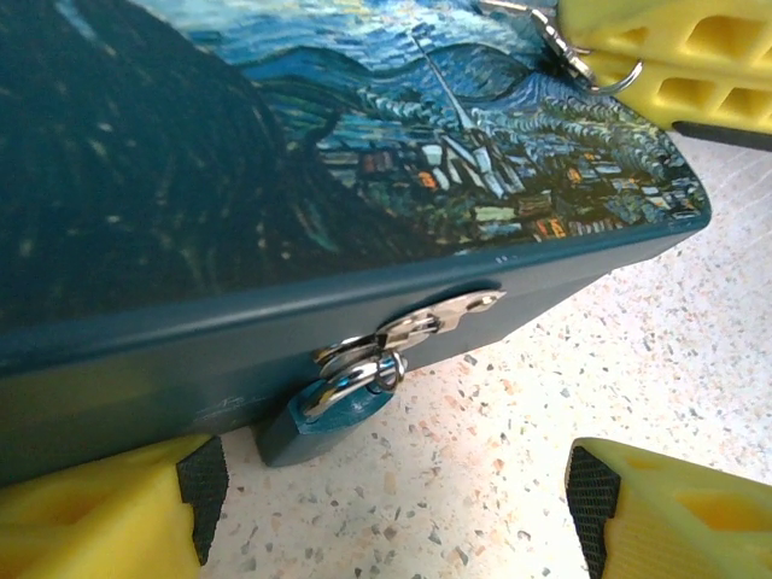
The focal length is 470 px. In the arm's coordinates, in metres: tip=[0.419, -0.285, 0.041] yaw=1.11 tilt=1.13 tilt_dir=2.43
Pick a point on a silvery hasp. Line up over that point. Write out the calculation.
Silvery hasp: pixel (440, 316)
Going straight down, the gripper lands at: (340, 486)
Gap right in the image ≈ -0.008 m (as if seen from straight overhead; perspective puts the point's pixel right of the landing spot)
Gap up in the image ≈ 0.015 m
Image right, in the arm's axes = (cos(yaw), sin(yaw)) = (cos(1.11), sin(1.11)) = (0.445, 0.896)
Image up, in the arm's axes = (-sin(yaw), cos(yaw)) = (-0.896, 0.445)
Move = gap right × image right + gap up × image up = -0.008 × (0.445, 0.896) + 0.015 × (-0.896, 0.445) = (-0.017, 0.000) m
Target = tip + move = (0.419, -0.285) + (-0.017, 0.000) = (0.402, -0.285) m
Length of the move = √((-0.017)² + 0.000²) = 0.017 m
Already lined up (within 0.02 m)? 0.017 < 0.02, so yes
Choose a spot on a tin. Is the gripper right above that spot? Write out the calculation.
Tin: pixel (243, 181)
Going straight down, the gripper lands at: (340, 486)
Gap right in the image ≈ -0.043 m
Gap up in the image ≈ 0.019 m
Image right, in the arm's axes = (cos(yaw), sin(yaw)) = (cos(1.11), sin(1.11)) = (0.445, 0.896)
Image up, in the arm's axes = (-sin(yaw), cos(yaw)) = (-0.896, 0.445)
Move = gap right × image right + gap up × image up = -0.043 × (0.445, 0.896) + 0.019 × (-0.896, 0.445) = (-0.036, -0.030) m
Target = tip + move = (0.419, -0.285) + (-0.036, -0.030) = (0.383, -0.315) m
Length of the move = √((-0.036)² + (-0.030)²) = 0.047 m
Lined up (within 0.02 m)? 0.047 ≥ 0.02, so no
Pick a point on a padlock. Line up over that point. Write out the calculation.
Padlock: pixel (328, 416)
Going straight down, the gripper lands at: (340, 486)
Gap right in the image ≈ -0.014 m
Gap up in the image ≈ 0.006 m
Image right, in the arm's axes = (cos(yaw), sin(yaw)) = (cos(1.11), sin(1.11)) = (0.445, 0.896)
Image up, in the arm's axes = (-sin(yaw), cos(yaw)) = (-0.896, 0.445)
Move = gap right × image right + gap up × image up = -0.014 × (0.445, 0.896) + 0.006 × (-0.896, 0.445) = (-0.012, -0.010) m
Target = tip + move = (0.419, -0.285) + (-0.012, -0.010) = (0.407, -0.295) m
Length of the move = √((-0.012)² + (-0.010)²) = 0.016 m
Already lined up (within 0.02 m)? 0.016 < 0.02, so yes
